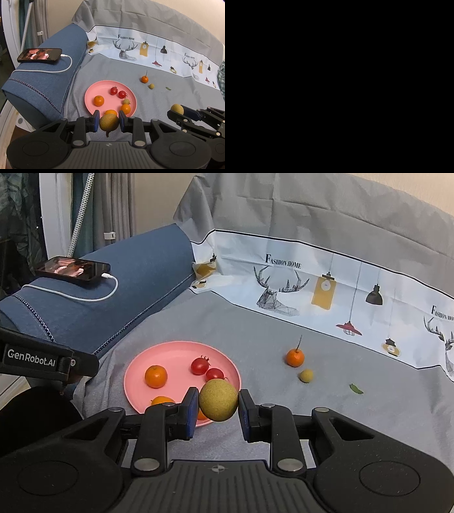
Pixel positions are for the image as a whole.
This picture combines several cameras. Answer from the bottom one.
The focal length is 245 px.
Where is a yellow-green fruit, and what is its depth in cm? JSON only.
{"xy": [218, 400], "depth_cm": 13.4}
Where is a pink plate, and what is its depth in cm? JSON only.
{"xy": [176, 358], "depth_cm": 47.4}
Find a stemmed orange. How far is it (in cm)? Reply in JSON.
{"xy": [295, 358], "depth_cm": 49.1}
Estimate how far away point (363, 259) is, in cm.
63.8
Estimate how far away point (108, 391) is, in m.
0.38
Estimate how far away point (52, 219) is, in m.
0.87
